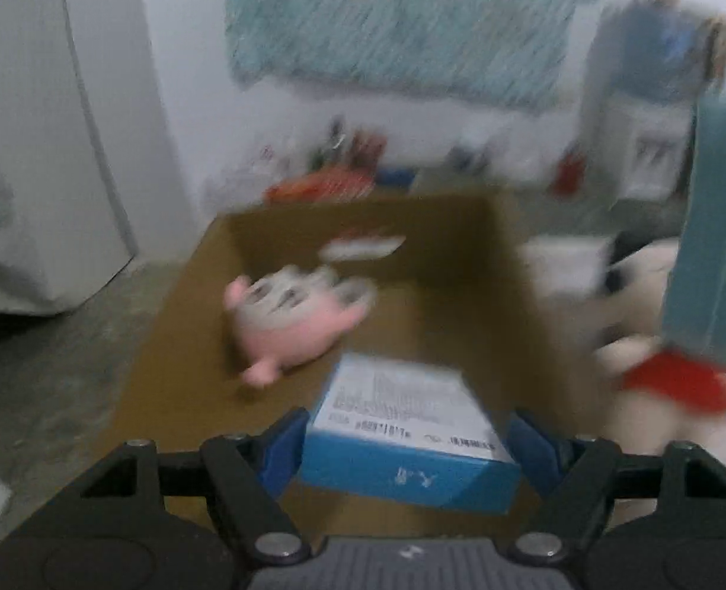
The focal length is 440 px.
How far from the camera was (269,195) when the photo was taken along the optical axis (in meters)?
1.347

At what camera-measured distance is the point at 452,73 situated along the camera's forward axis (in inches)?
58.18

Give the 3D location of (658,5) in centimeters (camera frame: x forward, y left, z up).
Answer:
(102.4, -96.1, 100.7)

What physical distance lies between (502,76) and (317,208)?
1.363 m

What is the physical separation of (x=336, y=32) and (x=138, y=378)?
1480 mm

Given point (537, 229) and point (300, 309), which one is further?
point (537, 229)

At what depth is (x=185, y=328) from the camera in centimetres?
36.4

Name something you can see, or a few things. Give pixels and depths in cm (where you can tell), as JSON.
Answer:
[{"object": "blue box", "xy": [406, 442]}, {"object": "pink plush", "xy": [288, 317], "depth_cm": 36.5}, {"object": "cardboard box", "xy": [495, 264], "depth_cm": 38.1}]

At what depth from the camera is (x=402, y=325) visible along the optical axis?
42.3 centimetres

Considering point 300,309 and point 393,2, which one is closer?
point 300,309

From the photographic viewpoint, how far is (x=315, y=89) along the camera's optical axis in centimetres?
155.6

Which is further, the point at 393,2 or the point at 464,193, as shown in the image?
the point at 393,2

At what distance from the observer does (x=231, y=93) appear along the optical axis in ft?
4.839

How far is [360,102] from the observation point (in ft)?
5.201

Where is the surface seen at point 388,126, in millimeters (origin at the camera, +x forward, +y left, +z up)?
(1641, -88, 649)

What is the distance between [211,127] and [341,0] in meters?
0.626

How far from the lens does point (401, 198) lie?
433 mm

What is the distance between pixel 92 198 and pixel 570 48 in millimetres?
1708
